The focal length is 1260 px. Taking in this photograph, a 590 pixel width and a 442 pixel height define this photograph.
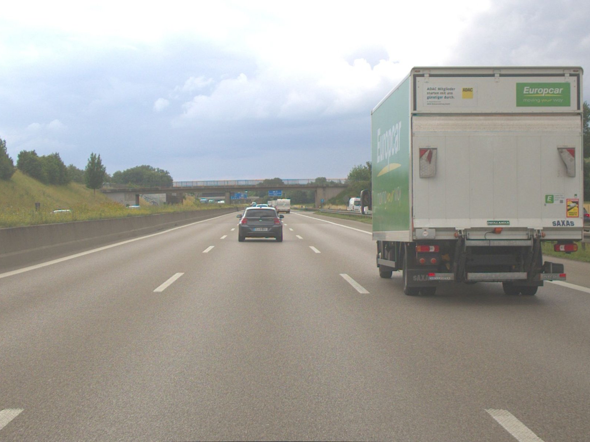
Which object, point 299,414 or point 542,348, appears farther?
point 542,348

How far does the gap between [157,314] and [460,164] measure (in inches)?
178

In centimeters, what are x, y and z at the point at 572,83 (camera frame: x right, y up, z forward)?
(381, 188, 1740)

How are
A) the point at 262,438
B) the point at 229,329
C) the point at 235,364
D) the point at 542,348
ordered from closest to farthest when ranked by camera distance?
1. the point at 262,438
2. the point at 235,364
3. the point at 542,348
4. the point at 229,329

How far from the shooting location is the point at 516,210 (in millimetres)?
17336

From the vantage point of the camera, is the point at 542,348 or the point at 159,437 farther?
the point at 542,348

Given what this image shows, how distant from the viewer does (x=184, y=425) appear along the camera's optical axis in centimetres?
865

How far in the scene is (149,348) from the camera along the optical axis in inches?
514

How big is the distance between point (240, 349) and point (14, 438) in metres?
5.08

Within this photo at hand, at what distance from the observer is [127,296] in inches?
794

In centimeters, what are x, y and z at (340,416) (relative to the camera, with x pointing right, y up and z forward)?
(32, -139, 902)

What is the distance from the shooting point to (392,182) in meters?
22.6

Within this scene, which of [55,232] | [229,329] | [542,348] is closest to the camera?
[542,348]

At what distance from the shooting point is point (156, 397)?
9.91 m

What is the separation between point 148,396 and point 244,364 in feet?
6.71

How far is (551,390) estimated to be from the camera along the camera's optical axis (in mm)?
10263

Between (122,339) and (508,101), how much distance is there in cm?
658

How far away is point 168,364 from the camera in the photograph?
11934 millimetres

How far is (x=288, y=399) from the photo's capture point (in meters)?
9.72

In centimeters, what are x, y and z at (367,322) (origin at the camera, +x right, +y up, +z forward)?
(92, -127, 1599)

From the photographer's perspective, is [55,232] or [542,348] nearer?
[542,348]

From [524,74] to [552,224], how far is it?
2081 mm

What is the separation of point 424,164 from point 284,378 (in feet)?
23.2
